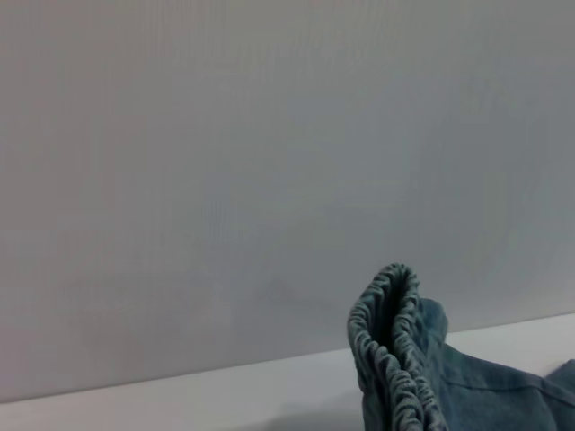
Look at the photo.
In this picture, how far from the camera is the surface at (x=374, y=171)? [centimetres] 40.6 cm
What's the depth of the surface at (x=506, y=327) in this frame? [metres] 0.574 m
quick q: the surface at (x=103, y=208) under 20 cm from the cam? No
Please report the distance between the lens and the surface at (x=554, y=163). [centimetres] 46.1 cm
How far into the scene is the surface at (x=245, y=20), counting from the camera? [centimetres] 31.5 cm
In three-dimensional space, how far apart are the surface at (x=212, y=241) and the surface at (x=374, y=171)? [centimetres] 13.0 cm
